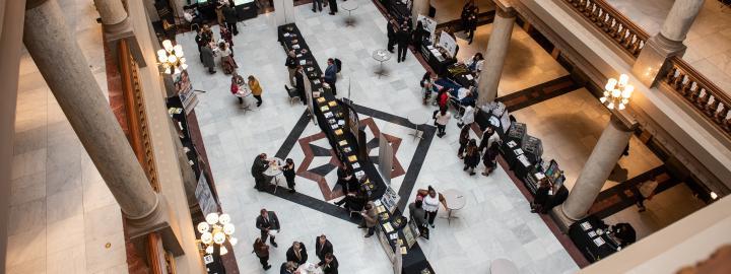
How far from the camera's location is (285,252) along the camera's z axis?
35.4 feet

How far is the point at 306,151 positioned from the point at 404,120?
2.64 meters

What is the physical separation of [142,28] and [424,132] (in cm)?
675

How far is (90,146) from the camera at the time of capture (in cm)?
473

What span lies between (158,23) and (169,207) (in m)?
11.4

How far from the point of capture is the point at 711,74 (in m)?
9.45

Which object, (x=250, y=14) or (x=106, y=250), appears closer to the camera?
(x=106, y=250)

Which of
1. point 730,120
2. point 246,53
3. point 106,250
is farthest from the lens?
point 246,53

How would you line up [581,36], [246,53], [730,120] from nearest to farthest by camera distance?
1. [730,120]
2. [581,36]
3. [246,53]

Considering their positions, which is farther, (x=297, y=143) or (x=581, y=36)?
(x=297, y=143)

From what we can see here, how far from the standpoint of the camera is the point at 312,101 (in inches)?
516

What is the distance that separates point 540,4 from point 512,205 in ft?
13.9

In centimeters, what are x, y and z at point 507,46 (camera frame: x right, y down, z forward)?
(324, -208, 1230)

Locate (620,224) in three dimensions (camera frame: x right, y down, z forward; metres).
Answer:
(4.93, 1.69, 10.38)

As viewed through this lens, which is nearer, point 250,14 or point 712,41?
point 712,41

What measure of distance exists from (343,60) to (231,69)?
3086mm

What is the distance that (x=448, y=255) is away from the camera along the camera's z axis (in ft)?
35.2

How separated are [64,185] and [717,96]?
28.7ft

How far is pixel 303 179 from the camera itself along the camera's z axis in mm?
12195

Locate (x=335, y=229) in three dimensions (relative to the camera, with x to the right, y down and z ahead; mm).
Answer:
(-622, 1929, 11164)

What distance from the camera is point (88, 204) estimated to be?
6.36 m

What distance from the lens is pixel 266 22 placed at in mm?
16578

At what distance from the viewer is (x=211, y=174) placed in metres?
12.1
